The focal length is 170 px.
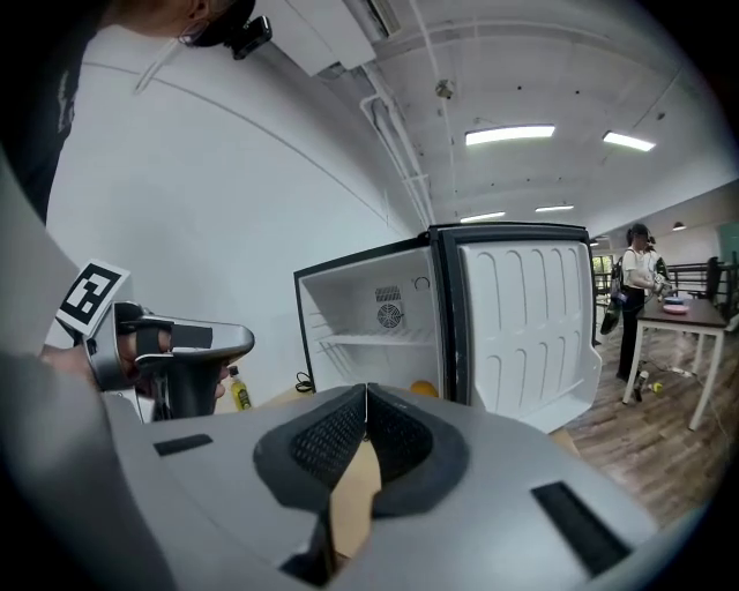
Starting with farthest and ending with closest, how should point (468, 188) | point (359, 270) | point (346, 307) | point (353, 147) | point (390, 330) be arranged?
point (468, 188)
point (353, 147)
point (346, 307)
point (390, 330)
point (359, 270)

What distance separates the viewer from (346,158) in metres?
1.375

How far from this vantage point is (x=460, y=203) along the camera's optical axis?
3.660 m

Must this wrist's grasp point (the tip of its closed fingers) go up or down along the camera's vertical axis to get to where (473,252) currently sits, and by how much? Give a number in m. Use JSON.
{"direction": "up", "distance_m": 0.123}

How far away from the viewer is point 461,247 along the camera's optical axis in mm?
242

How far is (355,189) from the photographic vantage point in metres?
1.469

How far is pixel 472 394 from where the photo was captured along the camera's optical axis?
0.236 meters

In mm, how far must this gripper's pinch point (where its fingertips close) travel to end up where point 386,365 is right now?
506

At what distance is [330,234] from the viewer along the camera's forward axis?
1.097 m

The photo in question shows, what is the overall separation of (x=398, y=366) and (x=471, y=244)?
44.5cm

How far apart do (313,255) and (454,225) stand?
83.1cm

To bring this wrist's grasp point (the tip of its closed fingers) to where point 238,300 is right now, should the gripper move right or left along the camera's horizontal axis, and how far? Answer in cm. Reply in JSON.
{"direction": "left", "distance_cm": 47.5}

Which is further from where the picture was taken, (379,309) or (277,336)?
(277,336)

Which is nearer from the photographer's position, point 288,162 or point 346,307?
point 346,307

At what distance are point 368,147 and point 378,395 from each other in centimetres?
267.3

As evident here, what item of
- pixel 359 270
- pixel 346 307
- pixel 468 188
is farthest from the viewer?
pixel 468 188

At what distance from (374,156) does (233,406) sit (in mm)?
2828

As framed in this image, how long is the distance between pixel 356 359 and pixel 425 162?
3371mm

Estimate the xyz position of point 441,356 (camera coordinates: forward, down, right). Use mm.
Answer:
(294, 109, 129)

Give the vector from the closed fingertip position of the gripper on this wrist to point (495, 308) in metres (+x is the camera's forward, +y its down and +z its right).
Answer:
(0.144, -0.032, 0.213)

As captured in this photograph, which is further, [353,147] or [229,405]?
[353,147]

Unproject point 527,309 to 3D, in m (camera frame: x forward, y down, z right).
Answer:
(0.244, 0.024, 0.274)

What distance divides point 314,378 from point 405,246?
17.02 inches

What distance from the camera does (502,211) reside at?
328.1 centimetres

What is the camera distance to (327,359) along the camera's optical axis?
0.519 meters

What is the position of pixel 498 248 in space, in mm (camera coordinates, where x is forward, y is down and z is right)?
(246, -78, 212)

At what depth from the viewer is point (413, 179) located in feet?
6.785
